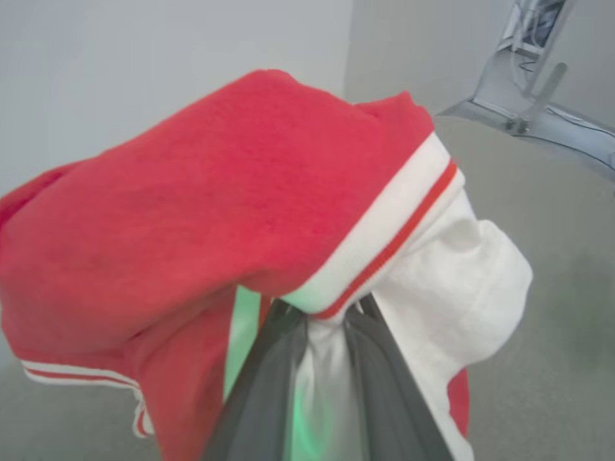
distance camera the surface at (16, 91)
The camera is 11.0 inches from the surface at (16, 91).

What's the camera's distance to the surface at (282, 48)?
Roughly 16.6 inches from the viewpoint.

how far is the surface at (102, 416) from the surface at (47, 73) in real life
roughly 11.7 inches

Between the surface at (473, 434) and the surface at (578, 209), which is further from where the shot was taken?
The farther one is the surface at (578, 209).

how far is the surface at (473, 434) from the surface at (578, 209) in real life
It comes to 15.1 inches.

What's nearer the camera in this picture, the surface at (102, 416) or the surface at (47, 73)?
The surface at (102, 416) is closest.

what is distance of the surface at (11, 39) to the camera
About 10.2 inches from the camera.

